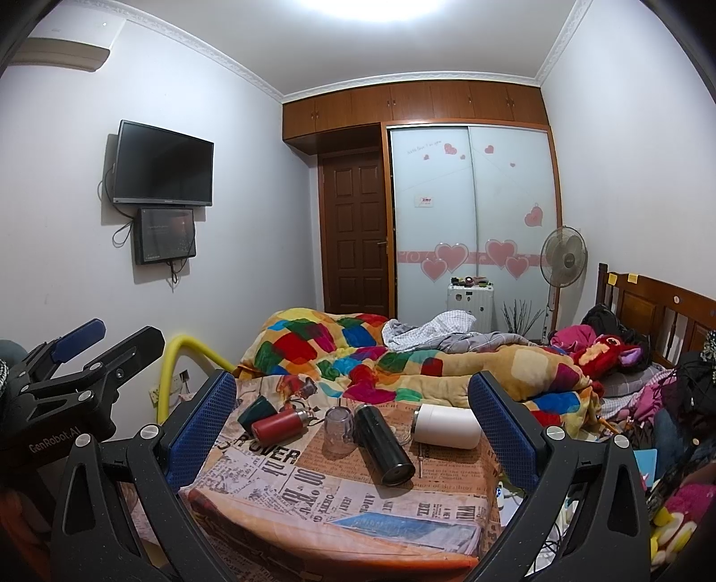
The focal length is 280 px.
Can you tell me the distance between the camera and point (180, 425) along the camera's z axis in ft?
0.244

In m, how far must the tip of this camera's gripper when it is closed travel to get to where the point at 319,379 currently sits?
0.887

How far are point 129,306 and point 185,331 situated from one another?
433mm

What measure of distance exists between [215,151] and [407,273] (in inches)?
72.11

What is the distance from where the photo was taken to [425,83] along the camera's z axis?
6.226 feet

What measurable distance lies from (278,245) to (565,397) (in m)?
2.441

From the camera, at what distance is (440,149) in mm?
2047

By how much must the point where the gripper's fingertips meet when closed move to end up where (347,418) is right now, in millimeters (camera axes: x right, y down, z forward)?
(-6, 201, 374)

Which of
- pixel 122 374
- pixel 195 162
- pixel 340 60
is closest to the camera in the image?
pixel 122 374

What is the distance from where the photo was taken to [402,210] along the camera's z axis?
2273 mm

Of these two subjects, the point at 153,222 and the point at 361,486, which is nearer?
the point at 361,486

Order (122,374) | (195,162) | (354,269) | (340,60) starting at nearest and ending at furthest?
(122,374) < (195,162) < (340,60) < (354,269)

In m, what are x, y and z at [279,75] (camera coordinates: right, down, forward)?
(-0.628, -1.972, 1.830)

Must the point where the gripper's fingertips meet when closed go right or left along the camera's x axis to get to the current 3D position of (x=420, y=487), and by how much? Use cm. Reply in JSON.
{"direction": "right", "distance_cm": 12.5}

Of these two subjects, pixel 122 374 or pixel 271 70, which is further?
pixel 271 70

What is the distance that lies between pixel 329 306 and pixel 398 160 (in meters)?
1.868

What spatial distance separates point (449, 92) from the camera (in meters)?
1.855

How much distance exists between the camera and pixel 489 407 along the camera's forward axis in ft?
0.306

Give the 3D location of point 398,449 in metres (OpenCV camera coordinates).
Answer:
(0.087, 0.270, 0.432)

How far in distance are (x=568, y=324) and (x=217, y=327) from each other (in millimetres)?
2670

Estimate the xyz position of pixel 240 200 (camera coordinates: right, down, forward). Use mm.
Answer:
(-841, -742, 1938)

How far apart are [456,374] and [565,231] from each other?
141.3cm

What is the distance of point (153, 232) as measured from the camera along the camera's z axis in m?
1.142

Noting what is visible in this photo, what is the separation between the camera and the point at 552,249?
146.2cm

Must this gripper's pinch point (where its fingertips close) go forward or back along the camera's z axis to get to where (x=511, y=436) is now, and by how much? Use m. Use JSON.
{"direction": "back", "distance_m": 0.054}

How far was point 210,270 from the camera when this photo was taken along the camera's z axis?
5.487ft
